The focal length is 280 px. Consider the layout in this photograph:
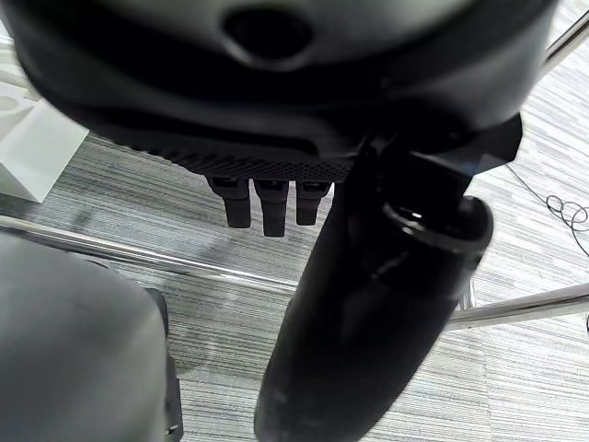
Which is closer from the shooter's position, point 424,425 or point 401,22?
point 401,22

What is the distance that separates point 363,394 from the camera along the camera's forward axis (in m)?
0.069

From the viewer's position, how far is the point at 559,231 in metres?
0.978

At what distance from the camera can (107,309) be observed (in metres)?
0.163

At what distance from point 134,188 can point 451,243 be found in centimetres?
72.8

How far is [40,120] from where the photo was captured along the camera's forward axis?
19.55 inches

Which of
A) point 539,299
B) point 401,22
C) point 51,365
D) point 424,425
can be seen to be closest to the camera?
point 401,22

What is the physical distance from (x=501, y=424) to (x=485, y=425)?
8.0cm

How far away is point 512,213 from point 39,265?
3.783 ft

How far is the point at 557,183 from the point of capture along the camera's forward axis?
1.066m

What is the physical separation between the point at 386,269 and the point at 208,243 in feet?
2.068

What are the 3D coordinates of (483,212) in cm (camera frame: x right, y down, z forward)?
(3.9, -0.4, 6.2)

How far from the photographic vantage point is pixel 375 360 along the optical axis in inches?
2.46

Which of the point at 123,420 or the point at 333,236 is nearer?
the point at 333,236

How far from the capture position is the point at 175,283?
0.590m

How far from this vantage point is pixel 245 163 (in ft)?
0.233

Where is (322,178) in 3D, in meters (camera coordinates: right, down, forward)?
(0.004, -0.015, 0.078)

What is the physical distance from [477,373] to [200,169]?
2.797ft

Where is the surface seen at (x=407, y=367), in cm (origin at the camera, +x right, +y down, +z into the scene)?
(2.3, 3.1, 6.4)

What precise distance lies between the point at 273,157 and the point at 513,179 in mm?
1220

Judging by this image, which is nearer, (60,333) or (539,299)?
(60,333)

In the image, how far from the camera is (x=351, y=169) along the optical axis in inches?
2.60

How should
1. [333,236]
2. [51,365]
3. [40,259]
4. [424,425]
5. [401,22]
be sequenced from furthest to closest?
[424,425] → [40,259] → [51,365] → [333,236] → [401,22]
